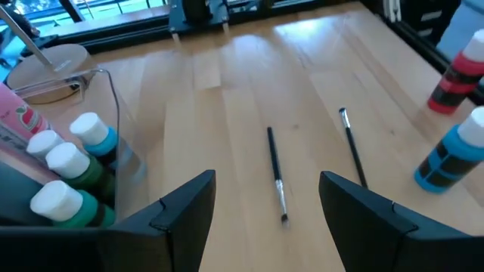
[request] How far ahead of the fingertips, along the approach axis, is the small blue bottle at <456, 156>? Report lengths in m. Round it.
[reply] 0.10 m or so.
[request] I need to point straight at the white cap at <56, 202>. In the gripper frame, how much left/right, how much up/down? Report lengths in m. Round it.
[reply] You'd move 0.16 m left and 0.06 m down.
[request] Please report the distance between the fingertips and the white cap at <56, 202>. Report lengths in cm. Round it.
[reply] Looks like 18 cm.
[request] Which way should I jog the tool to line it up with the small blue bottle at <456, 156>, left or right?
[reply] From what I can see, right.
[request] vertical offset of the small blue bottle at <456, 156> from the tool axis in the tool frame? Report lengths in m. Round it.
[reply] Shift 0.03 m down.
